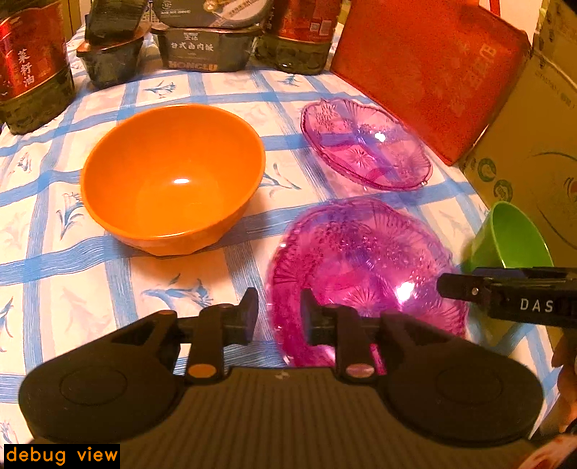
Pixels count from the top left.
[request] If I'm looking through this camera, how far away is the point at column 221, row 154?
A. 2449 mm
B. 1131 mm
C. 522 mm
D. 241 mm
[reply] D
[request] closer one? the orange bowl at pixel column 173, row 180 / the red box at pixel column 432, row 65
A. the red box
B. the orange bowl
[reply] B
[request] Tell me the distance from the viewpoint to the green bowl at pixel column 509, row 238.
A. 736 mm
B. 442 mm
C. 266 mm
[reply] C
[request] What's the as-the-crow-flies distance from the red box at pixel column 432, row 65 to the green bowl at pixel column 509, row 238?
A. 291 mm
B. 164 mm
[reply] A
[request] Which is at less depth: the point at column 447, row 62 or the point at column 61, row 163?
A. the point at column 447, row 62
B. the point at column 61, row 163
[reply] B
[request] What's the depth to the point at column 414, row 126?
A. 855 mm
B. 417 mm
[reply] B
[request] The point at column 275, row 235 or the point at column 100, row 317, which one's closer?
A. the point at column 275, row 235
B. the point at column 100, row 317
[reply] B
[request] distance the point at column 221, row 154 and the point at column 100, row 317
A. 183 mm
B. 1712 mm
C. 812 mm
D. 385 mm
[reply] A
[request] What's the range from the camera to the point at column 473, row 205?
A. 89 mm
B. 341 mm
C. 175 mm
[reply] B
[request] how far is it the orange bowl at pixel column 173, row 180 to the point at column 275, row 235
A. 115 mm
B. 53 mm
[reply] A
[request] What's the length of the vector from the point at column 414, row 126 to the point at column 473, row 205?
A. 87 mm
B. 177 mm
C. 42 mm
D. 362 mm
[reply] B
